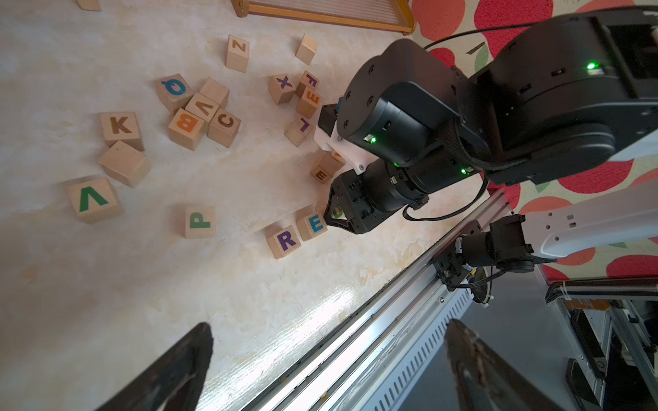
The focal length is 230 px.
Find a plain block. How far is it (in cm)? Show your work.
Position in the image: (124, 163)
Edges: (116, 179), (133, 148)
Span in pixels = sqrt((133 - 116)^2 + (179 - 148)^2) = 35 px
Real span ≈ 3.4 cm
Depth = focal length * real span / span in pixels = 230 * 3.4 / 35 = 22.3 cm
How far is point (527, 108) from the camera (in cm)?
13.9
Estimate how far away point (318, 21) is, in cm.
48.4
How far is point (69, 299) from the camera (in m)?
0.209
